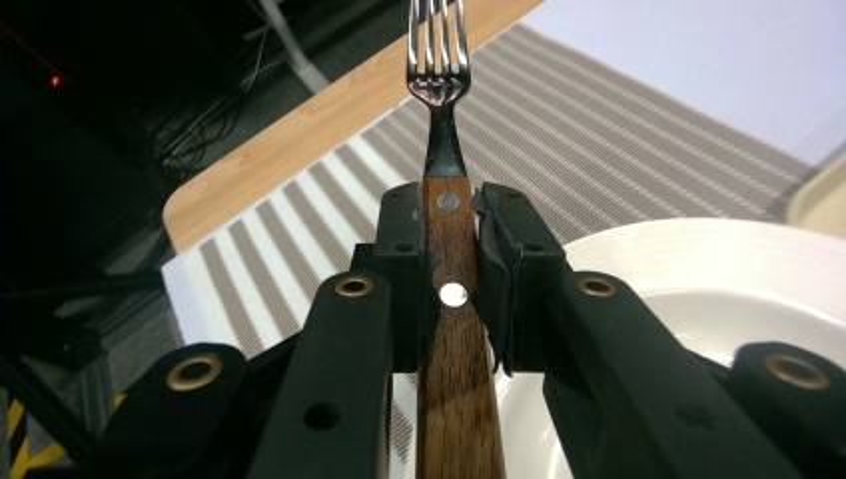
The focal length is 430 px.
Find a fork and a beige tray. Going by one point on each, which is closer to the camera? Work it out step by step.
Fork: at (439, 84), depth ≈ 14.8 cm
Beige tray: at (819, 204), depth ≈ 19.1 cm
Compare the depths: 14.8 < 19.1
Closer to the camera: fork
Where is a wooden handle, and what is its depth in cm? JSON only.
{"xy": [459, 444], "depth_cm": 8.0}
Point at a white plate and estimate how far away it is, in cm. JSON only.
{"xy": [739, 280], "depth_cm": 16.1}
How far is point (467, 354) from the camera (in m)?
0.09
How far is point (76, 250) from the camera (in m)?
1.26
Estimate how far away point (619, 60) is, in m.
0.28
